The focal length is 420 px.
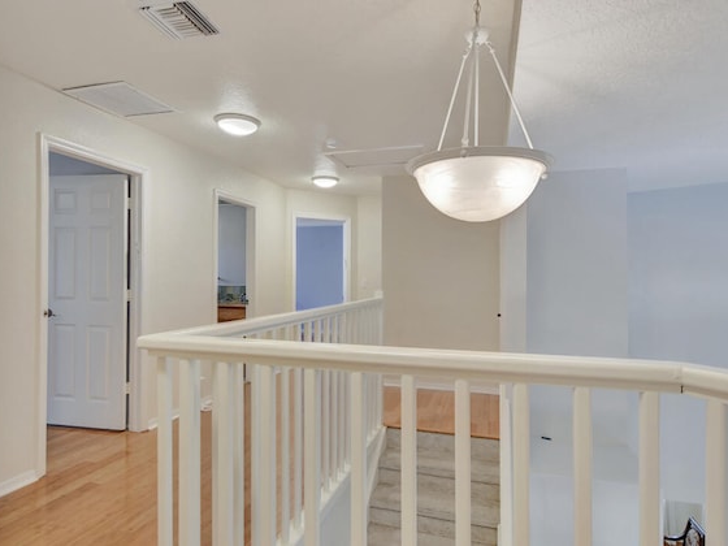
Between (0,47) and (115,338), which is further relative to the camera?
(115,338)

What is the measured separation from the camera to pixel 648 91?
184 cm

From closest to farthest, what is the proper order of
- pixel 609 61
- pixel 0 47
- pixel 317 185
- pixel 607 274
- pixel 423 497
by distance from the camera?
pixel 609 61, pixel 0 47, pixel 423 497, pixel 607 274, pixel 317 185

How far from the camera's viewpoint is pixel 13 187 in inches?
93.9

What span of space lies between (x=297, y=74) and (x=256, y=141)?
133 cm

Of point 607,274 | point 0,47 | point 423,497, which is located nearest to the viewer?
point 0,47

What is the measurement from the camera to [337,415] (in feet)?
7.94

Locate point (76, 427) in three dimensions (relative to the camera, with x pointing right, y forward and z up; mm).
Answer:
(-2208, 3306, -1183)

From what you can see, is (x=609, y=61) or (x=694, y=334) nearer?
(x=609, y=61)

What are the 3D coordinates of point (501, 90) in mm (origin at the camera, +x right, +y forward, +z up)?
(784, 2377, 1042)

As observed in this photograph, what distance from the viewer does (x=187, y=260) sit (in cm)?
371

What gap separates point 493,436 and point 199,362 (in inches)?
97.6

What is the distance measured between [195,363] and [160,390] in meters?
0.13

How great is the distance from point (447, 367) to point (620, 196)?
3281mm

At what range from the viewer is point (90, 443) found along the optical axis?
302cm

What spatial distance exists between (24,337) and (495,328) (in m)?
3.71

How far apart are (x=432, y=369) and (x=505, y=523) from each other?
162cm

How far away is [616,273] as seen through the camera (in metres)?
3.51

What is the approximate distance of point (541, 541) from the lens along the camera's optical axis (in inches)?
126

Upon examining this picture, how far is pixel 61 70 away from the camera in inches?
92.8

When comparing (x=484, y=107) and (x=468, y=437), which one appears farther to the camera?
(x=484, y=107)

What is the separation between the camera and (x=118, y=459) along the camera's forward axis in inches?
109

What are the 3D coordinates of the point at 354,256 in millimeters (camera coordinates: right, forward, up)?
(-131, 5898, 228)
